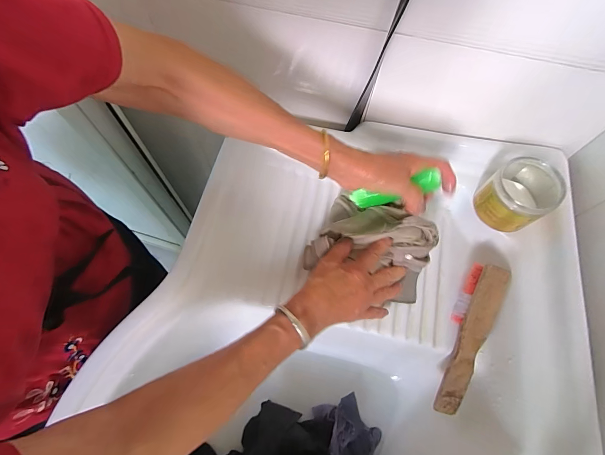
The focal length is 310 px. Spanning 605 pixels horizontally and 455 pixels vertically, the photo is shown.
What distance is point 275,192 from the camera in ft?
1.600

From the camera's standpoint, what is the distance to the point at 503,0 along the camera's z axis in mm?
326

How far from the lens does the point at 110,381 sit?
350 millimetres

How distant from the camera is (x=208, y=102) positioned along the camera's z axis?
318 millimetres

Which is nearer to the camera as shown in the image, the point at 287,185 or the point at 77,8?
the point at 77,8

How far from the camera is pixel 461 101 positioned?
438 millimetres

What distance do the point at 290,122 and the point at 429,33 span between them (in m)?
0.205

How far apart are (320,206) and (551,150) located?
362 mm

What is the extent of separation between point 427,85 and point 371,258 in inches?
10.06

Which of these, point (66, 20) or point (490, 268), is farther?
point (490, 268)

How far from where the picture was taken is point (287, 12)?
39.1cm

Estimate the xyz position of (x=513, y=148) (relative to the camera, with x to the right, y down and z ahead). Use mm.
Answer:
(324, -121, 476)

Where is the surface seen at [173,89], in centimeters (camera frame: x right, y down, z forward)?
(-12.7, -13.5, 30.4)

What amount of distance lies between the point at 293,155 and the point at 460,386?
15.53 inches

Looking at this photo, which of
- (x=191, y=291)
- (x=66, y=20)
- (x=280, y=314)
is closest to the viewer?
(x=66, y=20)

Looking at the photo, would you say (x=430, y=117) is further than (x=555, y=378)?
Yes

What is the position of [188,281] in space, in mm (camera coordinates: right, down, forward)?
(-151, 71, 411)

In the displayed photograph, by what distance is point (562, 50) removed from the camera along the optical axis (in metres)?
0.356

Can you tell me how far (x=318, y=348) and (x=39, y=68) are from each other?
0.528 meters

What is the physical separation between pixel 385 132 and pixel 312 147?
201mm

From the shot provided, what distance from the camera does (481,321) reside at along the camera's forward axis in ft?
1.450

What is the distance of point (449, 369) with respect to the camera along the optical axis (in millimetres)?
434

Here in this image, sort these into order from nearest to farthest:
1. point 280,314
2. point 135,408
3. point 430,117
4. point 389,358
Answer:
1. point 135,408
2. point 280,314
3. point 430,117
4. point 389,358
